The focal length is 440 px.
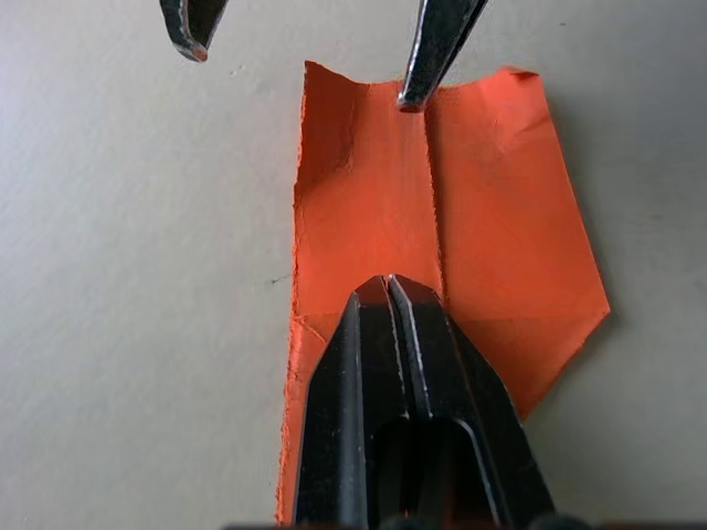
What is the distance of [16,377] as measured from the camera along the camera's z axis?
0.356ft

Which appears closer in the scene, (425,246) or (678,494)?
(678,494)

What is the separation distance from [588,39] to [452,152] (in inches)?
2.44

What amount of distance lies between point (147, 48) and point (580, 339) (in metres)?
0.176

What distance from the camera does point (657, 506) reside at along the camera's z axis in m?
0.079

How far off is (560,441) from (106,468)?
0.097 meters

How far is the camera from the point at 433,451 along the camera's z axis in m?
0.060

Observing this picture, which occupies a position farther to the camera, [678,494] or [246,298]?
[246,298]

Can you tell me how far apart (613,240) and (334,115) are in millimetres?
83

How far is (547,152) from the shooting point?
0.375 ft

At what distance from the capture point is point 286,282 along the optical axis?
0.110 metres

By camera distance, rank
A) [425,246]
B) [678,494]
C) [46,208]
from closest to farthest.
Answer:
1. [678,494]
2. [425,246]
3. [46,208]

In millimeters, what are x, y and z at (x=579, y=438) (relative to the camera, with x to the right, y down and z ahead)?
(45, 35, 85)

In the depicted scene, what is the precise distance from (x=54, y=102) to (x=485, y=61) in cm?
15.2

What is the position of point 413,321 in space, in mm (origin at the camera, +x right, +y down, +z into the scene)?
(10, 10, 73)

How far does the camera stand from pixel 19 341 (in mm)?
113

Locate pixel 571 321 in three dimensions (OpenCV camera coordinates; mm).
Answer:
(47, 13, 94)

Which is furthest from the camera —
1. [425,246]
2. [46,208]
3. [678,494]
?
[46,208]

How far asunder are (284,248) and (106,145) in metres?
0.078

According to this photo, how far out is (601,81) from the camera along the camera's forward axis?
125 millimetres

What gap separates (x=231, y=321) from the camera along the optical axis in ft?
0.352

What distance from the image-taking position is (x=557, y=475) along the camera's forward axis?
83mm

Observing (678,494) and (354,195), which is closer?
(678,494)
